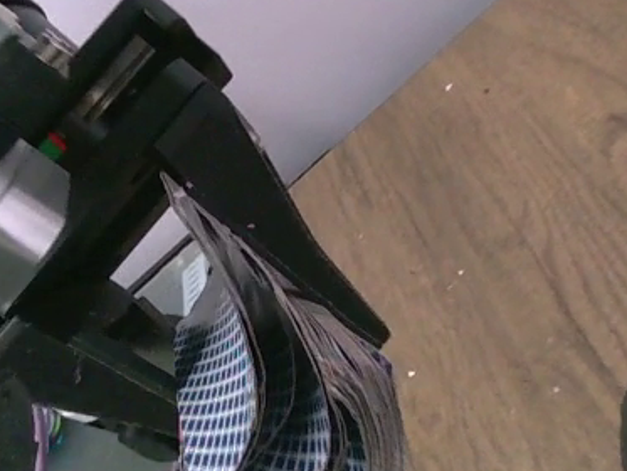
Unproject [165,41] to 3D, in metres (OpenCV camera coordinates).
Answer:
(-0.035, -0.046, 0.152)

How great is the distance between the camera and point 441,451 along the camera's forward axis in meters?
0.423

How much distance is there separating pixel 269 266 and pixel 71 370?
5.1 centimetres

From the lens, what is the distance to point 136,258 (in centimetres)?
81.9

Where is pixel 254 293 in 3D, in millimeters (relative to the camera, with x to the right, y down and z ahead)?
(-12, 12, 141)

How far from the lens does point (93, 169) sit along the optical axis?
0.147 meters

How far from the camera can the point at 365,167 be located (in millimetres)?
612

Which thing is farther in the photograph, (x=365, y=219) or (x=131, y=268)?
(x=131, y=268)

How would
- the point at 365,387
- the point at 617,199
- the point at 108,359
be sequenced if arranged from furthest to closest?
the point at 617,199, the point at 108,359, the point at 365,387

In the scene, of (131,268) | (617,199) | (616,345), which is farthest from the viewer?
(131,268)

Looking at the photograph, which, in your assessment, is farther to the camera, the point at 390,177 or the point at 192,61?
the point at 390,177

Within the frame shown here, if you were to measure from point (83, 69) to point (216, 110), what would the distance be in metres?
0.031

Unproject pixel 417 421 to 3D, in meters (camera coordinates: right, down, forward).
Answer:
(0.069, 0.122, 0.445)

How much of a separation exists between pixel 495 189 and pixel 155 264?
0.474 meters

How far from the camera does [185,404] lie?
0.145 metres

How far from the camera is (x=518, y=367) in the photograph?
0.409 metres

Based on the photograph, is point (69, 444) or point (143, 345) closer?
point (143, 345)

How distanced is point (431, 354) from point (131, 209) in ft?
1.054

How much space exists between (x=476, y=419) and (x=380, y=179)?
241mm

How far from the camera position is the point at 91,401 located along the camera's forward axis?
6.14 inches

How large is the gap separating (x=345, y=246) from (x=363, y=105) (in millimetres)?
214

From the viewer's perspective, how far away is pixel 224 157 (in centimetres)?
14.9

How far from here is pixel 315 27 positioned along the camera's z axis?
2.139 feet
